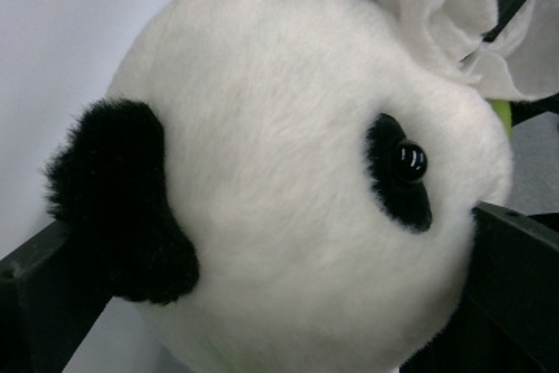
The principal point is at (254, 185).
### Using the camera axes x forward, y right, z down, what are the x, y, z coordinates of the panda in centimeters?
(6.9, 0.5, -0.4)

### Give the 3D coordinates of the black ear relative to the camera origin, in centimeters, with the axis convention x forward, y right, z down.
(5.9, -2.6, -0.3)

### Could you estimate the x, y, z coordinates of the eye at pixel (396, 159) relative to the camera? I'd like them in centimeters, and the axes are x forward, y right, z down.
(7.0, 3.0, -0.6)

